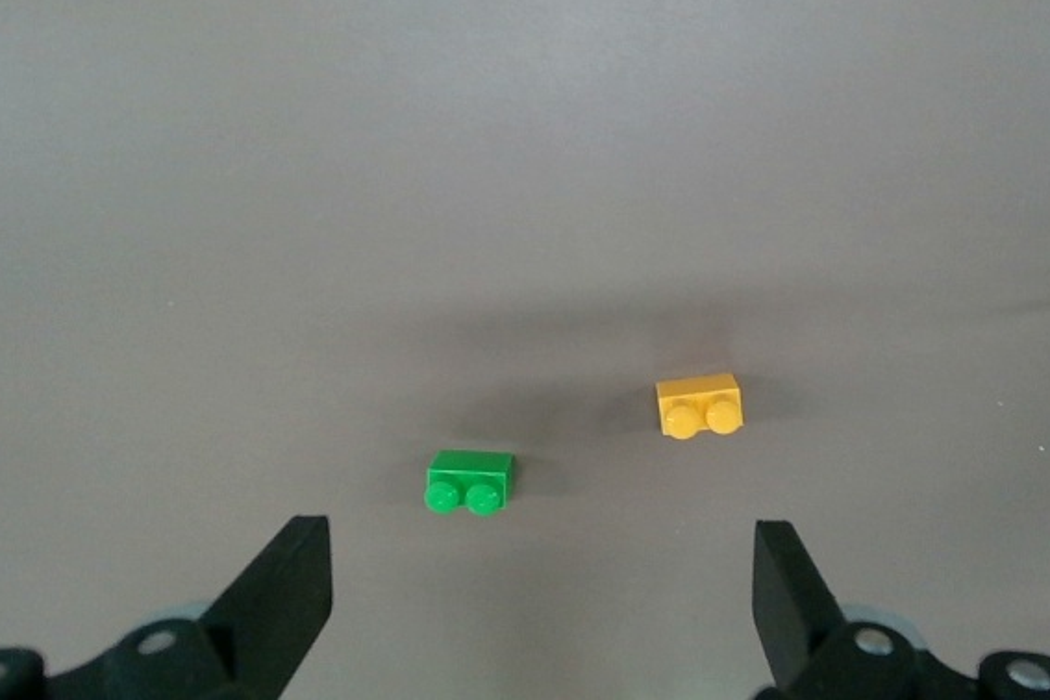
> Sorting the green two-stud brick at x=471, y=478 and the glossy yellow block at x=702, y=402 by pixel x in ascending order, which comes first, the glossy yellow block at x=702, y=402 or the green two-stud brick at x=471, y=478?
the green two-stud brick
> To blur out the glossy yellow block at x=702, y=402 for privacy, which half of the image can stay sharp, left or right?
left
